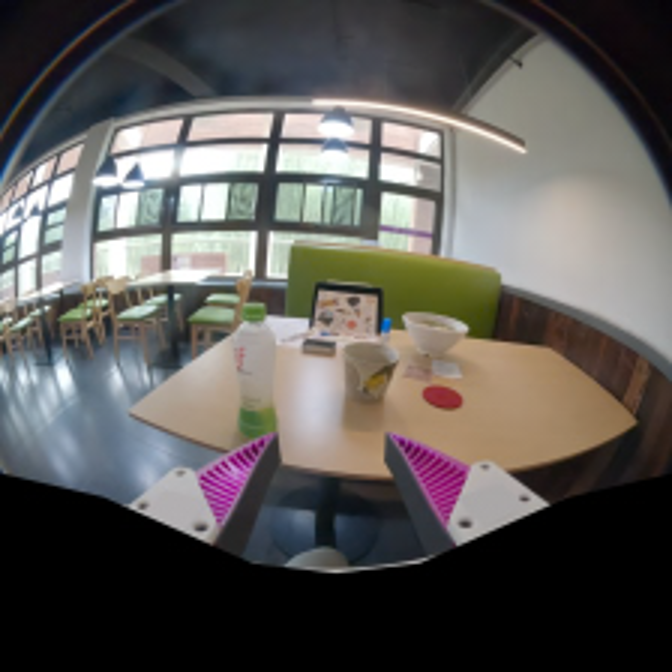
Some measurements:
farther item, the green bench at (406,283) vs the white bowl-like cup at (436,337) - the green bench
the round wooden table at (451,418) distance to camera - 42cm
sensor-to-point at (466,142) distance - 208cm
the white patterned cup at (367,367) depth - 43cm
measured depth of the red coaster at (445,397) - 48cm
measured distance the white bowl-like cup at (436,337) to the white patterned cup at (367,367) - 30cm
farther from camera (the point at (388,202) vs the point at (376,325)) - the point at (388,202)
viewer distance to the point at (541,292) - 123cm
